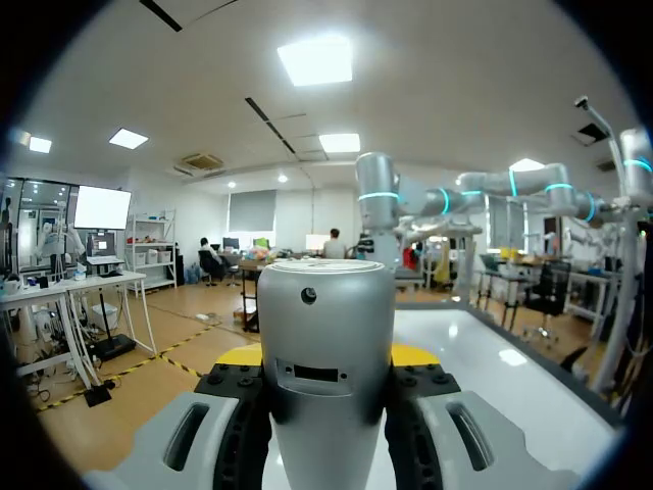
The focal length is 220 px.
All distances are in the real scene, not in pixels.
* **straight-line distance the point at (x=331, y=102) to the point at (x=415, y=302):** 7.7 feet
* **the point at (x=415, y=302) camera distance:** 2.7 feet
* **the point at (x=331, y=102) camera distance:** 6.9 feet
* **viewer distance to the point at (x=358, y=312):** 0.2 feet
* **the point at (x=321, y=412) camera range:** 0.2 feet
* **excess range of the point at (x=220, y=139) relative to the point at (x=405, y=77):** 4.0 feet
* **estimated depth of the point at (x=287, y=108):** 7.1 feet
